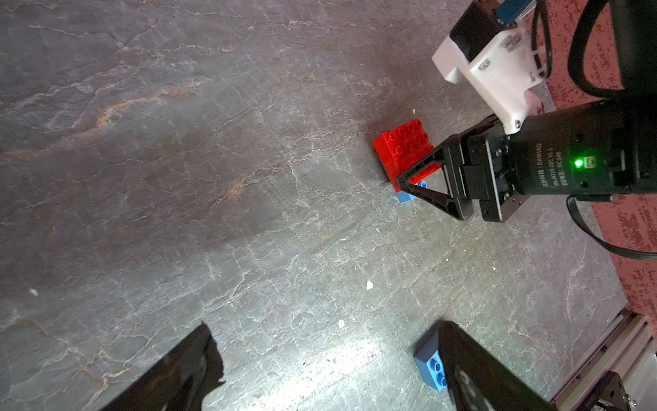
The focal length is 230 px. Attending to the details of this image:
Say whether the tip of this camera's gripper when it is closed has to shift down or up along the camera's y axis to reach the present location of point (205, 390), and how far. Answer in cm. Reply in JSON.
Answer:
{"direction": "down", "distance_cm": 1.9}

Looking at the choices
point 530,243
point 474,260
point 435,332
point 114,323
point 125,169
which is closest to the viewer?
point 114,323

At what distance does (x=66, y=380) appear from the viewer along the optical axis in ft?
0.498

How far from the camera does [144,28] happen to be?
0.213 meters

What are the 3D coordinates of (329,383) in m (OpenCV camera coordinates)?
(0.003, 0.158, 0.217)

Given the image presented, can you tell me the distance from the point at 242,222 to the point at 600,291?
2.199ft

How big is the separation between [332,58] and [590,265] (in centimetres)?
60.8

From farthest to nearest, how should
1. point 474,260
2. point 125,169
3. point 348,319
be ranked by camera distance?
point 474,260, point 348,319, point 125,169

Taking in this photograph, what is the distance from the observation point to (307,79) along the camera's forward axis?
0.274 meters

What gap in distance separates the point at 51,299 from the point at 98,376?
0.193 feet

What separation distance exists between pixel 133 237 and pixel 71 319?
0.197ft

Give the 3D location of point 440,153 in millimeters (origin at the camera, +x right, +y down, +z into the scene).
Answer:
(101, -41, 203)

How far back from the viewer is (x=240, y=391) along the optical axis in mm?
188

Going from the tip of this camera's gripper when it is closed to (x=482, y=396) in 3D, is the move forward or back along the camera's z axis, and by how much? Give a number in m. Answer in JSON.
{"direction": "back", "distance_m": 0.024}

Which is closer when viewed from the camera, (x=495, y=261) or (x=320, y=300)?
(x=320, y=300)

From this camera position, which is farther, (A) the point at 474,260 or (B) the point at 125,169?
(A) the point at 474,260

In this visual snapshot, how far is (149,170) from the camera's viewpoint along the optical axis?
0.193 meters

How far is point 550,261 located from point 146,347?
57.2cm

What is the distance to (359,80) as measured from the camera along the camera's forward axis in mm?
306

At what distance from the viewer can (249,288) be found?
20.6 cm

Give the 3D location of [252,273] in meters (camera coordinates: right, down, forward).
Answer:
(-0.067, 0.060, 0.209)

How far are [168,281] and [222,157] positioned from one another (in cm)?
10.8

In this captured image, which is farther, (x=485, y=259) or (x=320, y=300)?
(x=485, y=259)

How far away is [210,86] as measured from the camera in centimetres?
22.7

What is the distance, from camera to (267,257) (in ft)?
0.713

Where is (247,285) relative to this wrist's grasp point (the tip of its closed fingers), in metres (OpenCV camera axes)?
(-0.070, 0.018, 0.111)

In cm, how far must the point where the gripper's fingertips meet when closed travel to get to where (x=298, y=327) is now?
13.6
